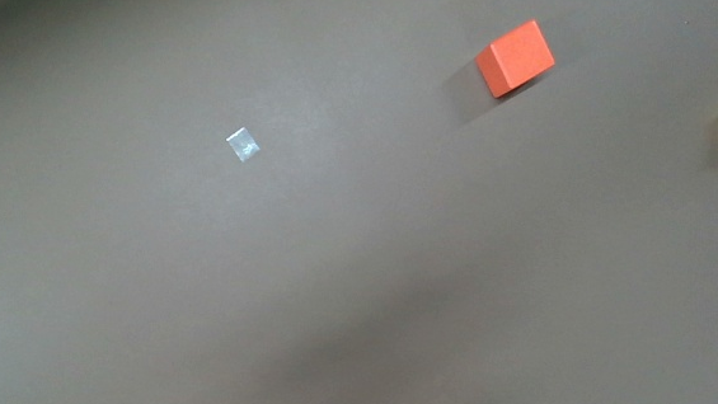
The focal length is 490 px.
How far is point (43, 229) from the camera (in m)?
0.546
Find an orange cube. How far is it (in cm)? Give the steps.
Pixel: (519, 55)
Opposite edges: (502, 36), (526, 80)
Span in pixels = √((526 - 502)² + (80 - 36)²) = 50 px
Actual span ≈ 4.9 cm
Distance from the camera = focal length · actual span / span in pixels = 490 · 4.9 / 50 = 48.0 cm
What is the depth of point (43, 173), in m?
0.536
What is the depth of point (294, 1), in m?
0.509
